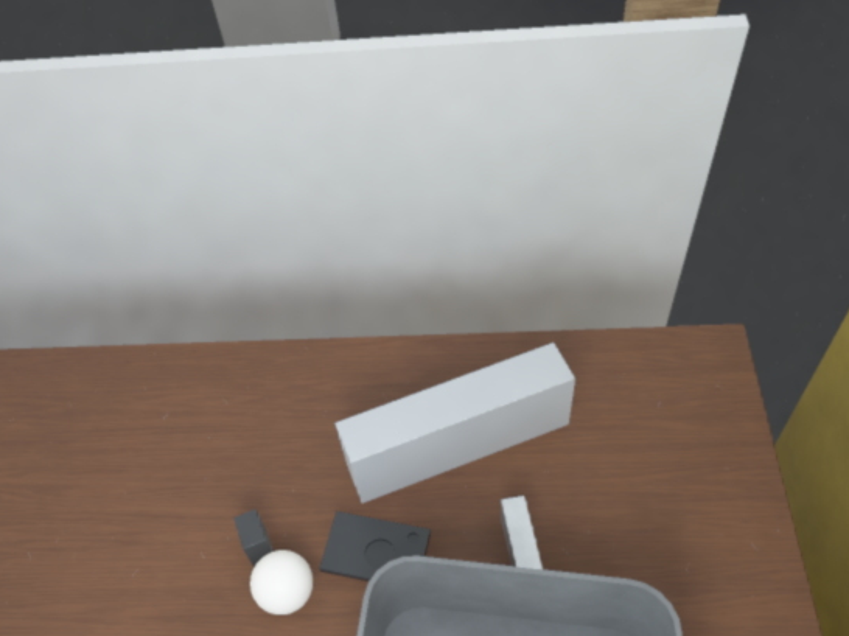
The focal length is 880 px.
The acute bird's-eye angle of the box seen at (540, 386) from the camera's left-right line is 22 deg.
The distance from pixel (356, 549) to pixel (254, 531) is 4.0 inches.
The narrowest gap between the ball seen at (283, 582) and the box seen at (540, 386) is 3.3 inches.
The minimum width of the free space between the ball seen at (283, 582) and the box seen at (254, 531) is 0.3 inches.
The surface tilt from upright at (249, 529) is 90 deg.
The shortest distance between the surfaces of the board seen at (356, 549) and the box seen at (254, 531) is 1.8 inches.
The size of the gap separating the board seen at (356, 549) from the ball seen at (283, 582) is 0.5 inches.
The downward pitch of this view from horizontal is 53 deg.
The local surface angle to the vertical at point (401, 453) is 0 deg.
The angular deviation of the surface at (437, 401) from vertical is 90 deg.
